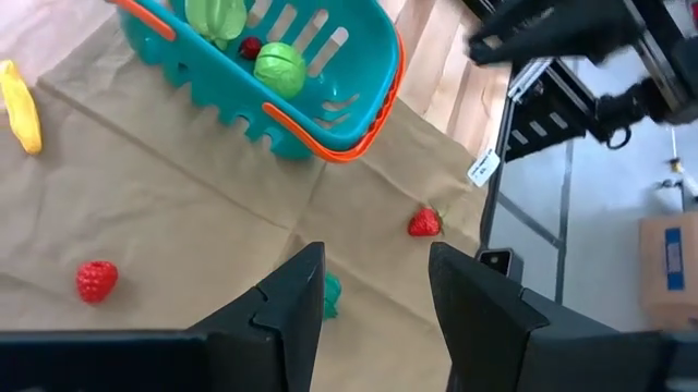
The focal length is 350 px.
Which side border of the image, left or right, has more space between it and the red berry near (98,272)? right
Turning the camera which way, left or right, would fail to move the cloth near (148,192) toward the centre of the frame? right
Would nudging the red berry a little to the left in the camera's view make the gap between the red berry and the gripper smaller or larger? larger
